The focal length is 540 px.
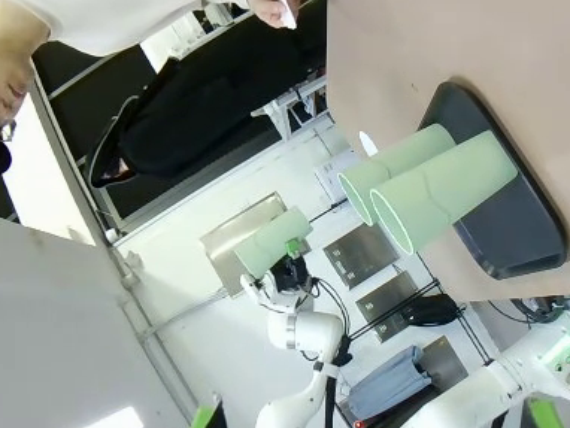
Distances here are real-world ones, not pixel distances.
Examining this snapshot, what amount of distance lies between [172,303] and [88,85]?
2018 mm

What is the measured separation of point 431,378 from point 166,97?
2.963 m

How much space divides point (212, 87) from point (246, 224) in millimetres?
2267

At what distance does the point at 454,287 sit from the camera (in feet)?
3.838

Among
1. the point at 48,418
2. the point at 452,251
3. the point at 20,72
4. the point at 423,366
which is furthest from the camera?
the point at 423,366

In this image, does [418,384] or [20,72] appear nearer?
[20,72]

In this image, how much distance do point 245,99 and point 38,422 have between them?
72.82 inches

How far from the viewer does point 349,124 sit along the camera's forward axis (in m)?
1.250

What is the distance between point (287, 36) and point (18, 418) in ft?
7.081

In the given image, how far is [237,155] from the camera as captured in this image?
16.083 ft

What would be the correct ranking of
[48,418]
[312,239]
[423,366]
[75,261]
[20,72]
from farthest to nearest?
[312,239], [423,366], [75,261], [48,418], [20,72]

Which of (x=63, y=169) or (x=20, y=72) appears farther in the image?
(x=63, y=169)

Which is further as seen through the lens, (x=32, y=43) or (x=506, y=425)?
(x=506, y=425)

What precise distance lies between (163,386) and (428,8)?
3899mm

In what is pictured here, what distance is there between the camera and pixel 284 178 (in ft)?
15.727

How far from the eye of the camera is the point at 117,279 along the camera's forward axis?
4342 mm

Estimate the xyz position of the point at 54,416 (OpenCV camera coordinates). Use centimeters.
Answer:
(-117.1, 96.0, 238.8)

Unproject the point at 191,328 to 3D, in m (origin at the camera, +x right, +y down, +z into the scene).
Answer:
(-0.809, 0.959, 4.502)

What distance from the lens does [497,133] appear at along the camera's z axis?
0.565 meters

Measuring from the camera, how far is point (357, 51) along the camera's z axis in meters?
0.888

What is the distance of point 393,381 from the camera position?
4.018 metres

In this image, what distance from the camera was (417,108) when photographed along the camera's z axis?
790 millimetres

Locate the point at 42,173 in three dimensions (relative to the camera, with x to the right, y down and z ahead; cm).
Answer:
(-186.3, -33.4, 387.2)
